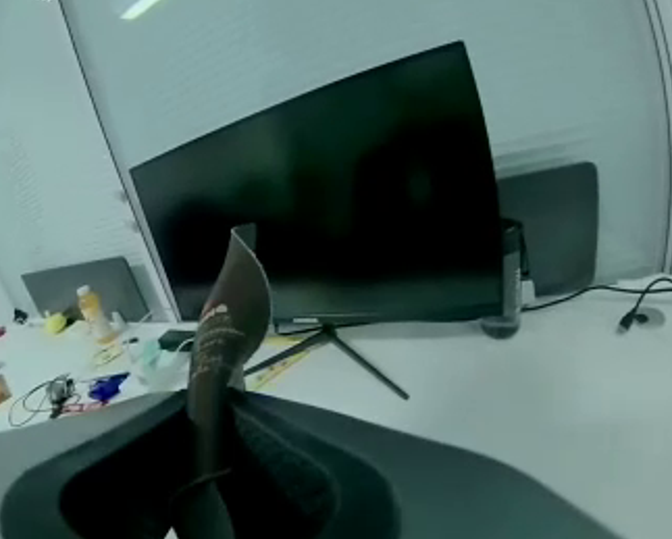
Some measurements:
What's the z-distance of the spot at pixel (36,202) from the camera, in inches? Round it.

31

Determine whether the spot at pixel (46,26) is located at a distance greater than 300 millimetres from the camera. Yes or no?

yes

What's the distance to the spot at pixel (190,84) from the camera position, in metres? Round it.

0.57

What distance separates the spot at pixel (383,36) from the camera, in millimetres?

505

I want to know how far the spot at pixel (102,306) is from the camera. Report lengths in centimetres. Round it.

89

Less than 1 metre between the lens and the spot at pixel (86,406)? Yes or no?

yes

